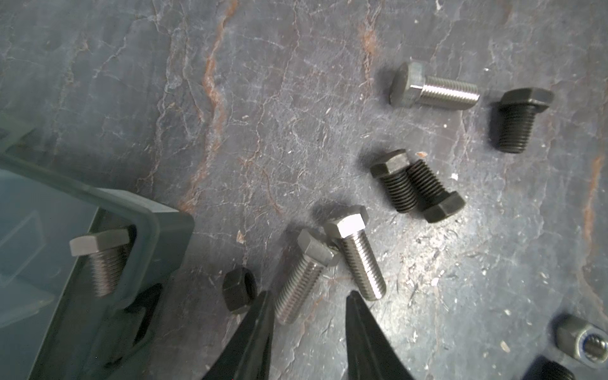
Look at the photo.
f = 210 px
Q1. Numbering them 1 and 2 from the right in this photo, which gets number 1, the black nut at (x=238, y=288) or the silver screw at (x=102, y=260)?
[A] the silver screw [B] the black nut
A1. [B]

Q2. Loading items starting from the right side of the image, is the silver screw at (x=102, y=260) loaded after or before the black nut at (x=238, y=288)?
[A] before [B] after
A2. [B]

